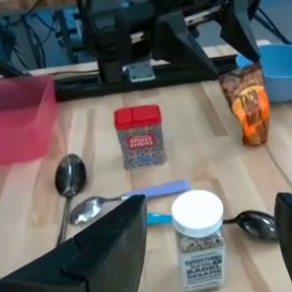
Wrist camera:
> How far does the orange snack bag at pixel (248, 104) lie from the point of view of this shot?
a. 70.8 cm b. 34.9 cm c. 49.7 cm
c
